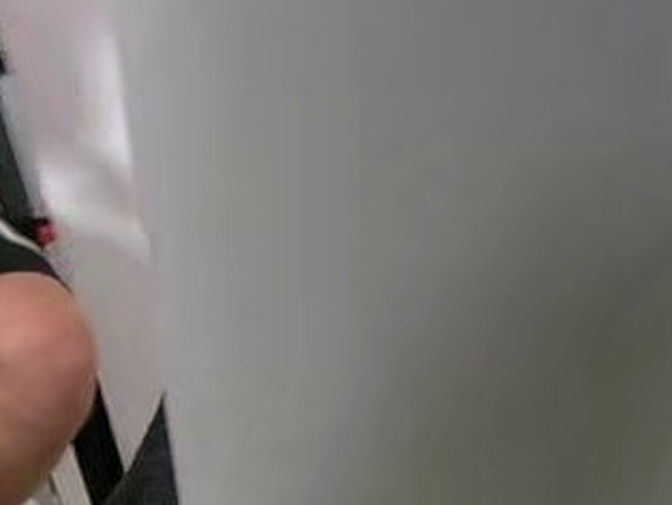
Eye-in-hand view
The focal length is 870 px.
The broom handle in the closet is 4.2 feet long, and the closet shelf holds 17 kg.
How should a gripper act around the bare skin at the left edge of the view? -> Keep clear of it and don't grip or press on it, because it belongs to a person.
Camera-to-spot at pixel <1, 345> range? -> The depth of the spot at pixel <1, 345> is 827 millimetres.
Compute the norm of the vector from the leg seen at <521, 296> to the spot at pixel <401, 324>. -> The direct distance between the leg seen at <521, 296> and the spot at pixel <401, 324> works out to 7 millimetres.
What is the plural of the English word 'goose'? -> Geese
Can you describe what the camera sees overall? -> A plain, blurry grey surface fills most of the view, with a paler, shiny strip to its left. At the left edge there is part of a person with bare skin and dark clothing, along with a small red spot and some dark shapes.
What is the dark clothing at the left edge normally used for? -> Covering the body
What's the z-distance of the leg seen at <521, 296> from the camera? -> In camera coordinates, the leg seen at <521, 296> has a depth of 50 millimetres.
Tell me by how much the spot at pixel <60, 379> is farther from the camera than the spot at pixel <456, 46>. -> How much farther the spot at pixel <60, 379> is than the spot at pixel <456, 46> from the camera: 797 millimetres.
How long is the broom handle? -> 4.2 feet
